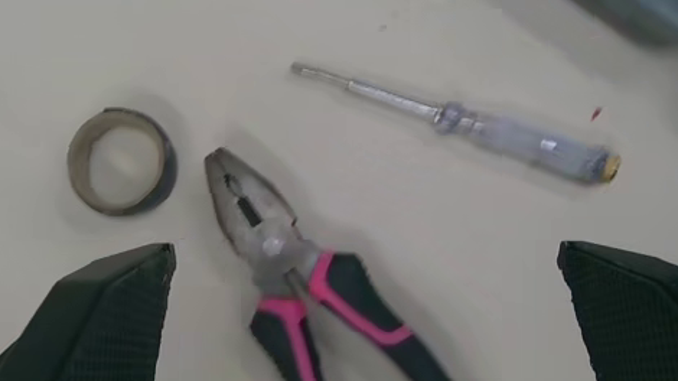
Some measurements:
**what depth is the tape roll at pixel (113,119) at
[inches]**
Around 8.6 inches.

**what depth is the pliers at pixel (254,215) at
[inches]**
Around 8.1 inches.

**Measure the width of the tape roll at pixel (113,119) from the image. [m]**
Just about 0.040 metres.

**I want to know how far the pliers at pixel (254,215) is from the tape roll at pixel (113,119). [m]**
Estimated: 0.068 metres.

